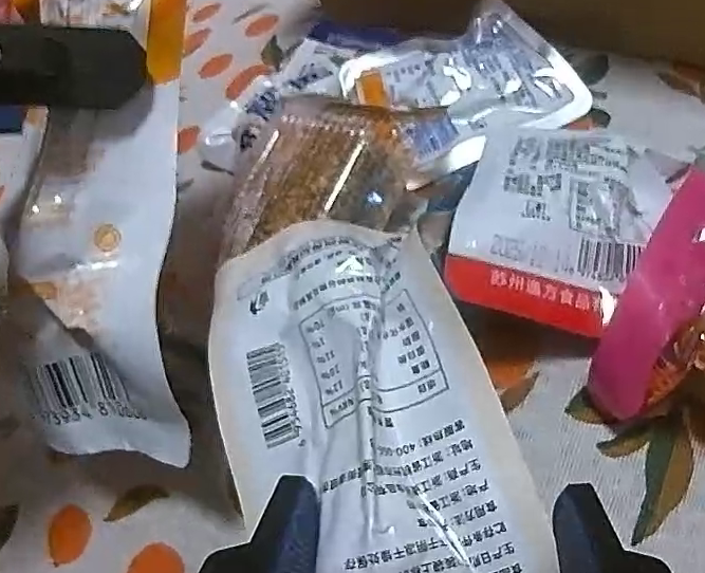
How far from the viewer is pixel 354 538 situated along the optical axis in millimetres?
112

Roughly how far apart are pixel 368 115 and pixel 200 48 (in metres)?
0.193

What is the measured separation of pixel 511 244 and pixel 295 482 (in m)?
0.080

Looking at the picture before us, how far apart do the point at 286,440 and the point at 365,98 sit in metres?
0.151

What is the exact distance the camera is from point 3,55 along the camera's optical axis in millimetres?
115

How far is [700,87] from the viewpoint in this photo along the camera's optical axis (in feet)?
0.665

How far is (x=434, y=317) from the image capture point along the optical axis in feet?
0.444

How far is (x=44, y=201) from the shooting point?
140 millimetres

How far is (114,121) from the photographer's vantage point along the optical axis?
5.65 inches

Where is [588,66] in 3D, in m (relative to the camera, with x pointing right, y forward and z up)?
(0.088, 0.228, 0.086)

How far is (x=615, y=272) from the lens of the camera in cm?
15.3

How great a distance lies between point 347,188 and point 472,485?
0.099 m

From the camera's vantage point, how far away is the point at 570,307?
15.3cm

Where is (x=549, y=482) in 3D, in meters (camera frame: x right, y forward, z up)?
(0.046, 0.145, -0.047)

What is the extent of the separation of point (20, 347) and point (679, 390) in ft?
0.513

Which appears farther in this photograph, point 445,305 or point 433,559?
point 445,305

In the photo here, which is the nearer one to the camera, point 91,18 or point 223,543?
point 91,18

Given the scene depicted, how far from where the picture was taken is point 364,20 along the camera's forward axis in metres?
0.294

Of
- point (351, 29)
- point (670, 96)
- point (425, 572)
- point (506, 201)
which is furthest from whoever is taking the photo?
point (351, 29)

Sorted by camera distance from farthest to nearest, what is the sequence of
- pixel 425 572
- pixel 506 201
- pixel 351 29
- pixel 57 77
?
pixel 351 29
pixel 506 201
pixel 57 77
pixel 425 572

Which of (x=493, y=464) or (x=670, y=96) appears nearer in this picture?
(x=493, y=464)

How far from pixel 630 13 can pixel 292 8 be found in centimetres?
19.7

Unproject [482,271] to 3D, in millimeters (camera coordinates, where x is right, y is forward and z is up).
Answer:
(32, 157, 4)
